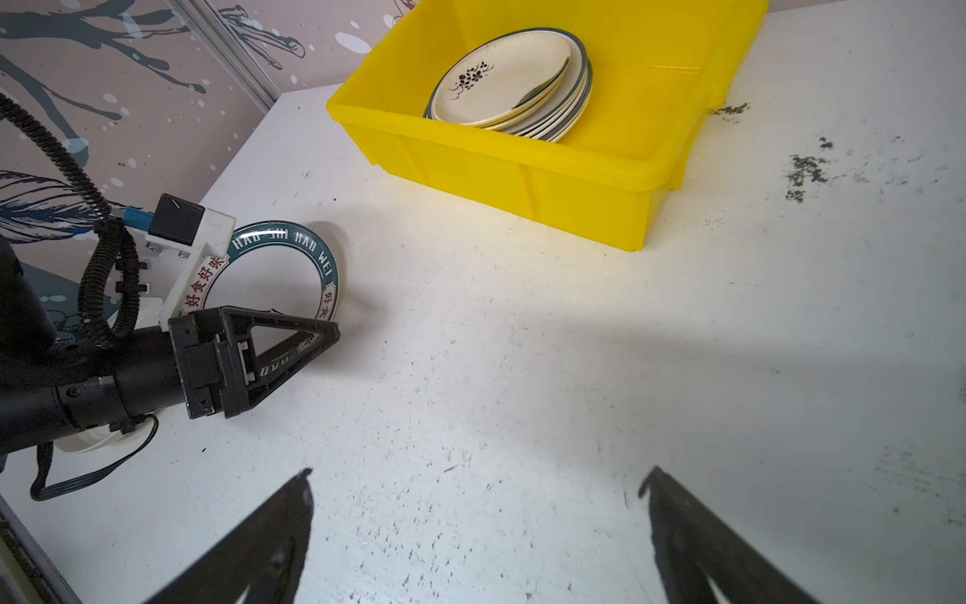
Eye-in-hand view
Prompt: right shift needed to reach the yellow plastic bin near (574, 192)? Answer in JSON.
Response: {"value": true}

Prompt: right shift needed to reach the teal-rimmed plate near (272, 283)? Answer in JSON.
Response: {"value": false}

Prompt: Before grasping, in my camera's picture, do I need to go up or down to point straight at the yellow plastic bin near (574, 192)? Answer in JSON.
Response: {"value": "up"}

